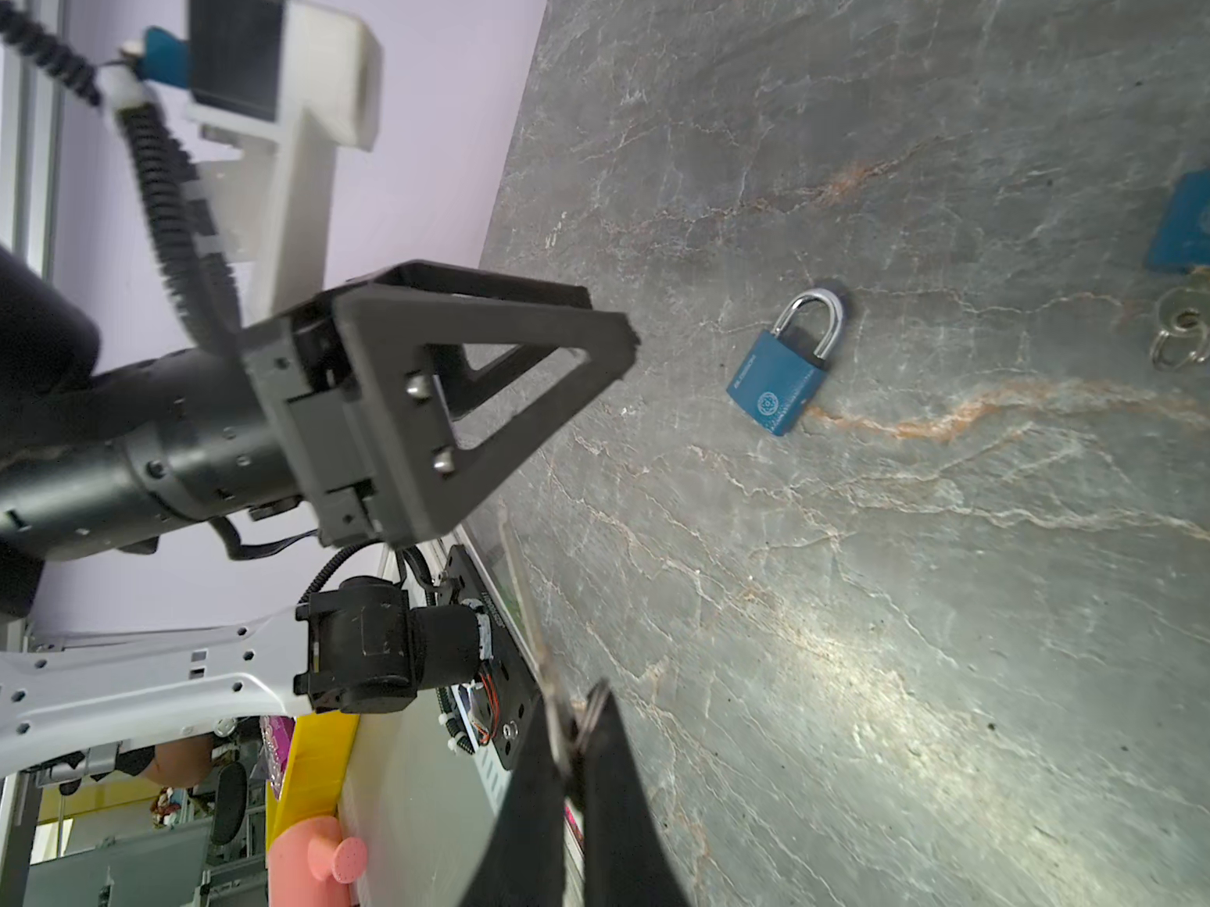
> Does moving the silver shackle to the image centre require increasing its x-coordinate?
no
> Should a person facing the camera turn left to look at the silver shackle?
yes
